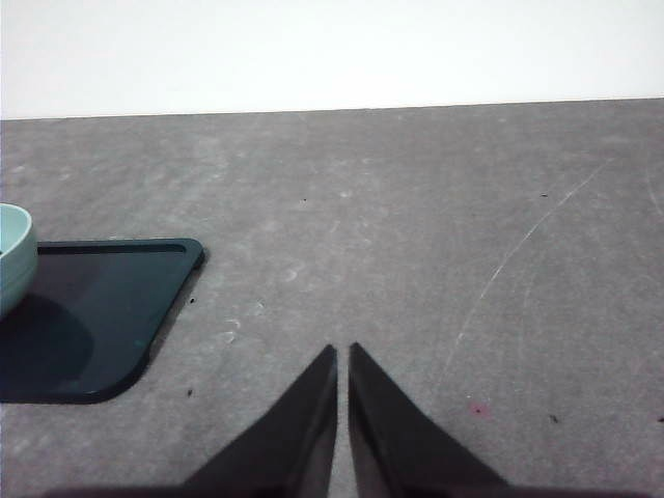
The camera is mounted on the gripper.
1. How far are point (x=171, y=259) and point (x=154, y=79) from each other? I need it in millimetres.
Looks like 427 millimetres.
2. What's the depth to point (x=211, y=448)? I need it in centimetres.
Roughly 23.4 centimetres.
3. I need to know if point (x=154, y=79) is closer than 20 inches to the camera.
nope
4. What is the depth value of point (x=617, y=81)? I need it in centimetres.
The depth is 63.1 centimetres.
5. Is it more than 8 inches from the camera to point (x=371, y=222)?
yep
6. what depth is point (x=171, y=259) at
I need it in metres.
0.374 metres or so.
